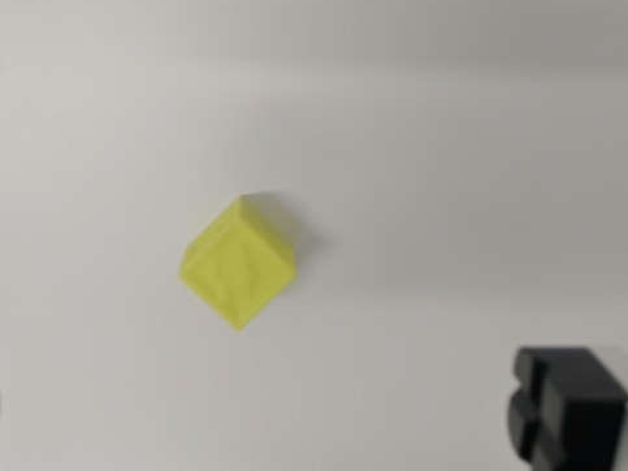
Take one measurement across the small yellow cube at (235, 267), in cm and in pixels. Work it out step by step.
Physical size ≈ 6.6 cm
Edge pixels: (204, 299), (275, 228)
Size in pixels = √((275 - 204)² + (299 - 228)²) = 100 px
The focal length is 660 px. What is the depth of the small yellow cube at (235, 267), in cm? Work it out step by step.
Distance from the camera = focal length · physical size / size in pixels = 660 · 6.6 / 100 = 43.6 cm
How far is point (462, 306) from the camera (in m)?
0.462
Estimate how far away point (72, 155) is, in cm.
43.4
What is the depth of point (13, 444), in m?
0.479
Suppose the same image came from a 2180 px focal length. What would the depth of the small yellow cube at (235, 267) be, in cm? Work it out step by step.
Distance from the camera = focal length · physical size / size in pixels = 2180 · 6.6 / 100 = 143.9 cm
